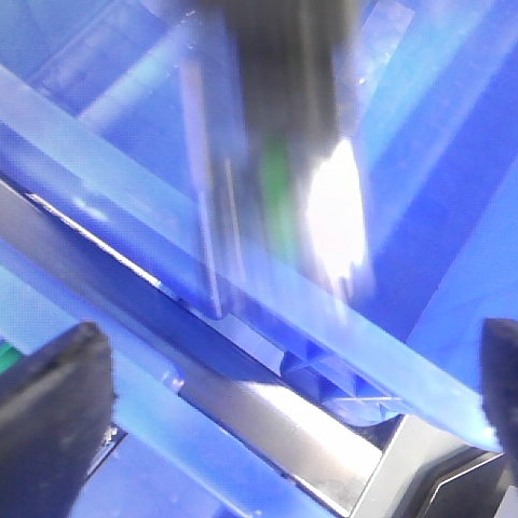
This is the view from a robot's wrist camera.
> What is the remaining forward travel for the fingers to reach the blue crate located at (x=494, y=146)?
29.8cm.
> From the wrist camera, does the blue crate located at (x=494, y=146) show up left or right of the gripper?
Right.
